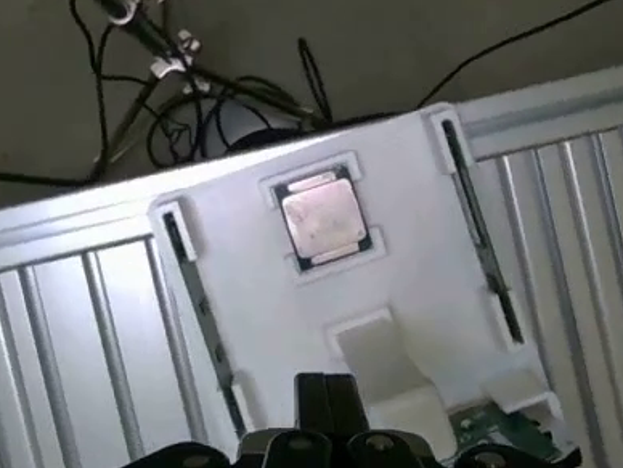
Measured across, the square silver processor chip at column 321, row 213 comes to 4 centimetres.
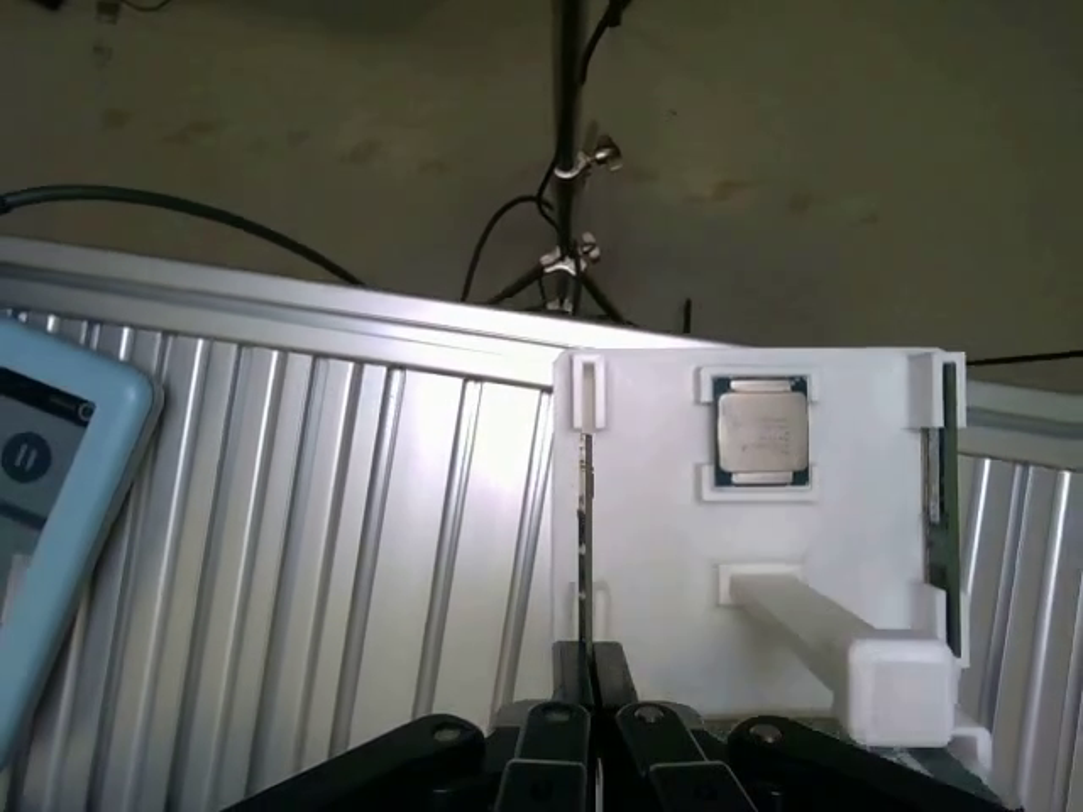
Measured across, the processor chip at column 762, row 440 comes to 4 centimetres.
